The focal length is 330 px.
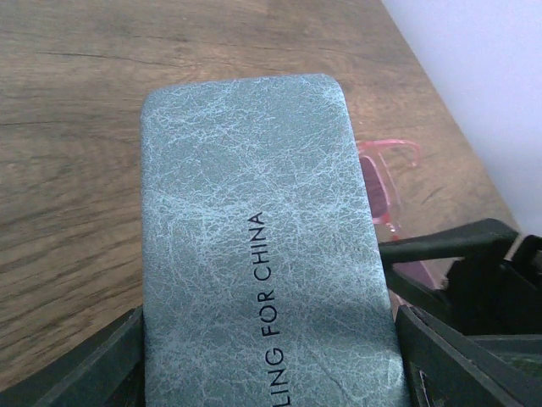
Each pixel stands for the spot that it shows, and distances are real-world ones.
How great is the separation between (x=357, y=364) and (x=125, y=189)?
15.1 cm

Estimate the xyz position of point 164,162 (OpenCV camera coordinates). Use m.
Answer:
(-0.032, -0.013, 0.095)

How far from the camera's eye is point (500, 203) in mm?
499

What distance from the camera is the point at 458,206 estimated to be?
412 mm

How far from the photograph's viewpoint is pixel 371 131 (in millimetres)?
360

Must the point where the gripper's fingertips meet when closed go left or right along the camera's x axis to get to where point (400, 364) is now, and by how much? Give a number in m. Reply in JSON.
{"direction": "right", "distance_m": 0.030}

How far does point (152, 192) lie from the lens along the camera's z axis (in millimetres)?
93

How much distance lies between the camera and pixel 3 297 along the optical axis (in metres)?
0.135

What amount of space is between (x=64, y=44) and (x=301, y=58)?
0.708 feet

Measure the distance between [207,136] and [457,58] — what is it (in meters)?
0.584

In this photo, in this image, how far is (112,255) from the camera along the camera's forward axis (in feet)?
0.540

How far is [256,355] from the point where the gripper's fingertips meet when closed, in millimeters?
14

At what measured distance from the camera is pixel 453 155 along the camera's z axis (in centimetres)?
46.7

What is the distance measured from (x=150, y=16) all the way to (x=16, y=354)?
228 millimetres

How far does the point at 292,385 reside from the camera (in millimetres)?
80

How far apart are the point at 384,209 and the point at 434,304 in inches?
3.67

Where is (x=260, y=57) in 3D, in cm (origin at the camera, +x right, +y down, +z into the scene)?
(-1.3, -13.4, 29.8)

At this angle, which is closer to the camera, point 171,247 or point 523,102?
point 171,247

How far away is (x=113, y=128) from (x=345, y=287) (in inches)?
6.55

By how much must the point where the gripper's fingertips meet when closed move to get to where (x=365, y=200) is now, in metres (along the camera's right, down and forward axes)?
(0.026, -0.036, 0.001)

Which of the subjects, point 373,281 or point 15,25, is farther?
point 15,25

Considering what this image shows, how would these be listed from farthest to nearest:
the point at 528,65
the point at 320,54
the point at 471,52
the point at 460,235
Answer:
the point at 471,52, the point at 528,65, the point at 320,54, the point at 460,235

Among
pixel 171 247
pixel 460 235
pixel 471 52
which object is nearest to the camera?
pixel 171 247

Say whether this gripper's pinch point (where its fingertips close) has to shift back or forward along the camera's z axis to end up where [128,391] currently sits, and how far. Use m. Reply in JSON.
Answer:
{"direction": "back", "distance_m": 0.028}

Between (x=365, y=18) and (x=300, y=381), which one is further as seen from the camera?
(x=365, y=18)

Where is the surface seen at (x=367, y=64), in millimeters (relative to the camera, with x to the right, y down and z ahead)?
(118, -180, 421)

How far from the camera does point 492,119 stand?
0.526 metres
